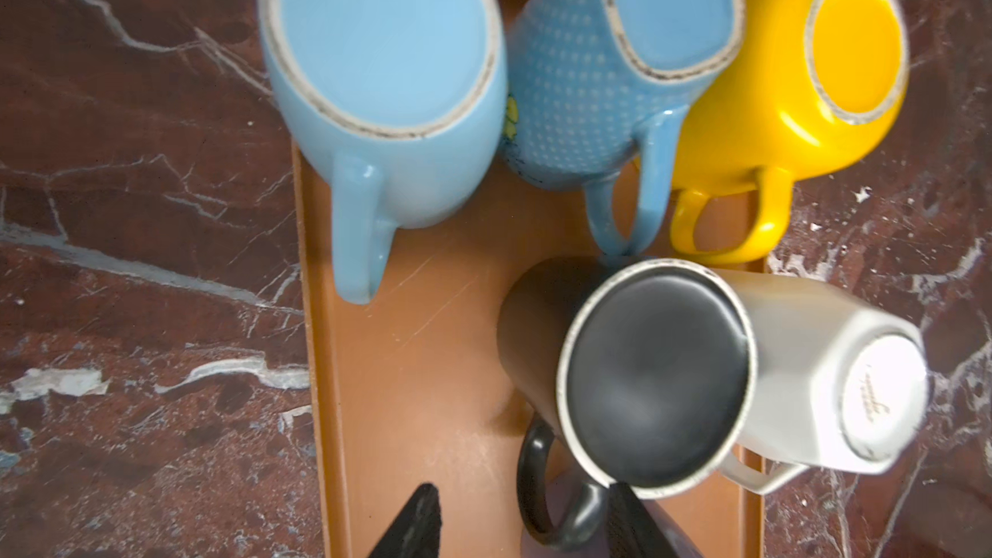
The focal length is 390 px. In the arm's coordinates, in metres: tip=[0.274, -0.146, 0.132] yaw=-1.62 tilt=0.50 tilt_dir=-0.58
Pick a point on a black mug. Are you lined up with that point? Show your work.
Black mug: pixel (623, 336)
Spot straight below the gripper: (460, 376)
Offset right in the image ≈ 0.044 m
Offset up in the image ≈ 0.033 m
Image right, in the arm's axes = (cos(yaw), sin(yaw)) = (cos(-1.62), sin(-1.62)) = (-0.049, -0.999)
Image up, in the arm's axes = (-sin(yaw), cos(yaw)) = (0.999, -0.049)
Move = offset right × image right + offset up × image up = 0.044 × (-0.049, -0.999) + 0.033 × (0.999, -0.049) = (0.031, -0.046) m
New position = tip + move = (0.274, -0.146) + (0.031, -0.046) = (0.305, -0.192) m
Distance to move = √(0.031² + (-0.046)²) = 0.055 m
Lined up (within 0.02 m)? 0.055 ≥ 0.02, so no
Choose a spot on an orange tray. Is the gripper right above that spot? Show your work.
Orange tray: pixel (421, 414)
Spot straight below the gripper: (460, 376)
Offset right in the image ≈ -0.021 m
Offset up in the image ≈ -0.019 m
Image right, in the arm's axes = (cos(yaw), sin(yaw)) = (cos(-1.62), sin(-1.62)) = (-0.049, -0.999)
Image up, in the arm's axes = (-sin(yaw), cos(yaw)) = (0.999, -0.049)
Move = offset right × image right + offset up × image up = -0.021 × (-0.049, -0.999) + (-0.019) × (0.999, -0.049) = (-0.018, 0.022) m
New position = tip + move = (0.274, -0.146) + (-0.018, 0.022) = (0.256, -0.124) m
Distance to move = √((-0.018)² + 0.022²) = 0.028 m
Lined up (within 0.02 m)? 0.028 ≥ 0.02, so no
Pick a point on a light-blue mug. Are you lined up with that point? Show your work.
Light-blue mug: pixel (379, 19)
Spot straight below the gripper: (460, 376)
Offset right in the image ≈ -0.032 m
Offset up in the image ≈ 0.114 m
Image right, in the arm's axes = (cos(yaw), sin(yaw)) = (cos(-1.62), sin(-1.62)) = (-0.049, -0.999)
Image up, in the arm's axes = (-sin(yaw), cos(yaw)) = (0.999, -0.049)
Move = offset right × image right + offset up × image up = -0.032 × (-0.049, -0.999) + 0.114 × (0.999, -0.049) = (0.115, 0.026) m
New position = tip + move = (0.274, -0.146) + (0.115, 0.026) = (0.389, -0.120) m
Distance to move = √(0.115² + 0.026²) = 0.118 m
Lined up (within 0.02 m)? 0.118 ≥ 0.02, so no
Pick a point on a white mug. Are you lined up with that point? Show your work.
White mug: pixel (836, 412)
Spot straight below the gripper: (460, 376)
Offset right in the image ≈ 0.121 m
Offset up in the image ≈ 0.007 m, after correcting for the viewing angle (in raw pixels, the point is below the landing spot)
Image right, in the arm's axes = (cos(yaw), sin(yaw)) = (cos(-1.62), sin(-1.62)) = (-0.049, -0.999)
Image up, in the arm's axes = (-sin(yaw), cos(yaw)) = (0.999, -0.049)
Move = offset right × image right + offset up × image up = 0.121 × (-0.049, -0.999) + 0.007 × (0.999, -0.049) = (0.001, -0.121) m
New position = tip + move = (0.274, -0.146) + (0.001, -0.121) = (0.275, -0.267) m
Distance to move = √(0.001² + (-0.121)²) = 0.121 m
Lined up (within 0.02 m)? 0.121 ≥ 0.02, so no
